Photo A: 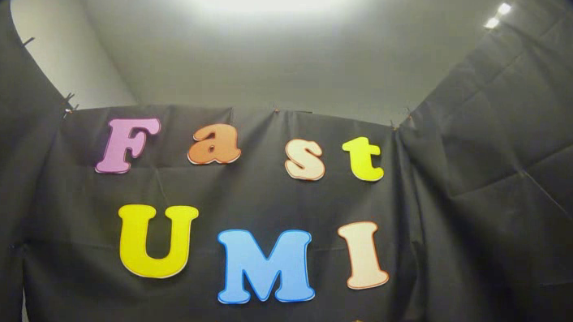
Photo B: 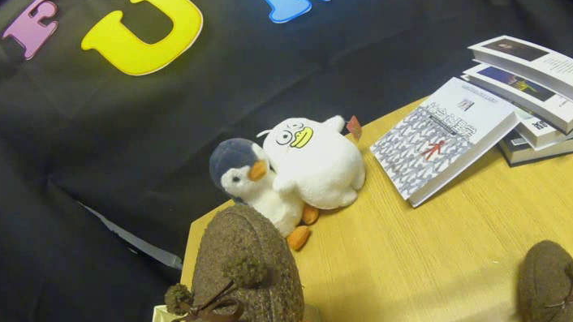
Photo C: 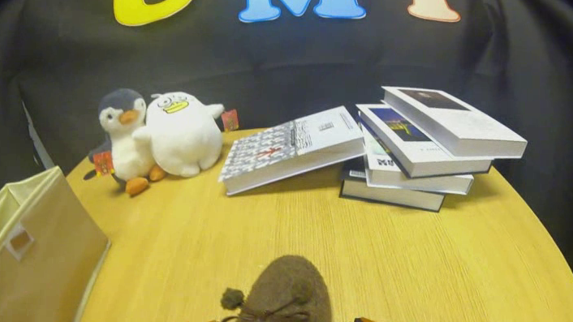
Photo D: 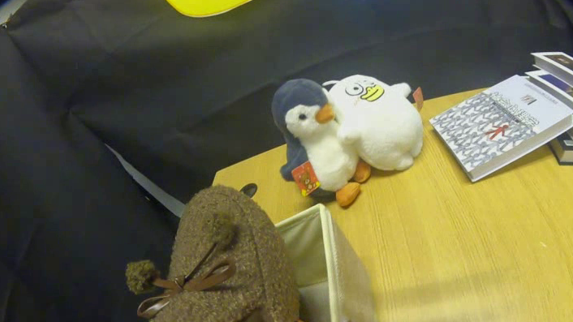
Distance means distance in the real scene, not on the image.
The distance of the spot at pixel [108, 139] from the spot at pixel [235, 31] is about 2.0 feet.
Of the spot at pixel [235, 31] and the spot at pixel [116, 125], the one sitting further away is the spot at pixel [116, 125].
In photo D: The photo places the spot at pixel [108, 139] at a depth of 2.6 feet.
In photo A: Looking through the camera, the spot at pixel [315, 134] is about 4.4 feet away.
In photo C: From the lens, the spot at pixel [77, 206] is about 1.0 feet away.
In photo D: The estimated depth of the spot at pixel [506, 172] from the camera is 1.1 feet.
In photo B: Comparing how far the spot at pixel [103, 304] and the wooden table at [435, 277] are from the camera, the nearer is the wooden table at [435, 277].
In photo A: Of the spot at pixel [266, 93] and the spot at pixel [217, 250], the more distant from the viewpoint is the spot at pixel [266, 93].
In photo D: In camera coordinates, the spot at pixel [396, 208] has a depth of 1.3 feet.
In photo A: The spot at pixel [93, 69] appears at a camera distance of 6.1 feet.
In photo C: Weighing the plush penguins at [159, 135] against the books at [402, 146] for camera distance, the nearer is the books.
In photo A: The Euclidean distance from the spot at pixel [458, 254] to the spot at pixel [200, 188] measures 3.4 feet.
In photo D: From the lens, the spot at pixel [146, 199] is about 2.8 feet away.
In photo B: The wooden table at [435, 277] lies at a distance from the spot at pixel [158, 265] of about 3.1 feet.
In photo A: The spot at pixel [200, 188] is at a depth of 3.5 feet.
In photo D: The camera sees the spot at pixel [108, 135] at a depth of 2.6 feet.
